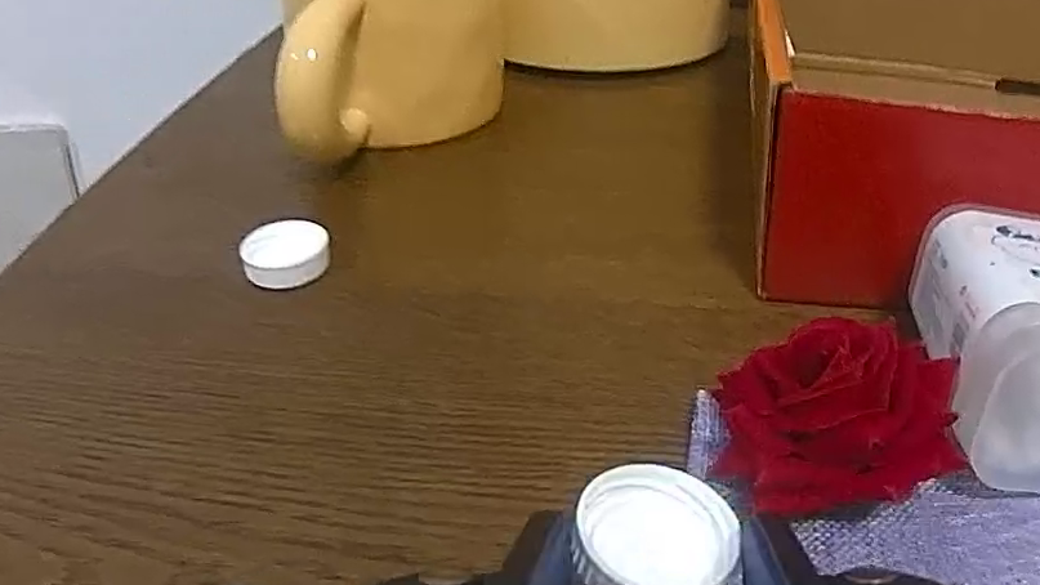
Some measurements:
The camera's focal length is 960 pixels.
<question>Is the rose less than 4 in in width? Return a boolean.</question>
<answer>True</answer>
<question>To bring the white cap at (x=657, y=543) to the rose, is the motion to the right or to the left in the image?</question>
<answer>right</answer>
<question>Up or down: where is the white cap at (x=657, y=543) in the image relative to the rose?</question>
<answer>down</answer>
